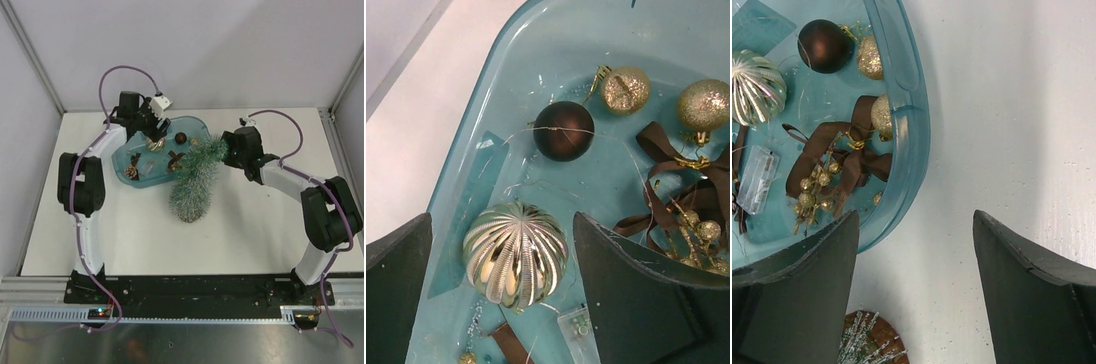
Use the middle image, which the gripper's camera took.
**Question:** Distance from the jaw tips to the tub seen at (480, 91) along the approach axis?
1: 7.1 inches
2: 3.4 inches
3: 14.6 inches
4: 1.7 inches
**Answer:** 2: 3.4 inches

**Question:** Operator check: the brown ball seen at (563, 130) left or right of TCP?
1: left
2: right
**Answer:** 2: right

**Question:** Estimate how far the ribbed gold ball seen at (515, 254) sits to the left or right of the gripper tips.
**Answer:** Right 0.3 inches.

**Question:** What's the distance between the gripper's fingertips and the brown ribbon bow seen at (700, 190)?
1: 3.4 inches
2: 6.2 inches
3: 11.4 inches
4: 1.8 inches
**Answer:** 2: 6.2 inches

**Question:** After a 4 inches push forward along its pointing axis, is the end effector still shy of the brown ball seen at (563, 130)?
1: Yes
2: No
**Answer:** 2: No

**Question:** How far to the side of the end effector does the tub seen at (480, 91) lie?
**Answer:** Left 0.5 inches.

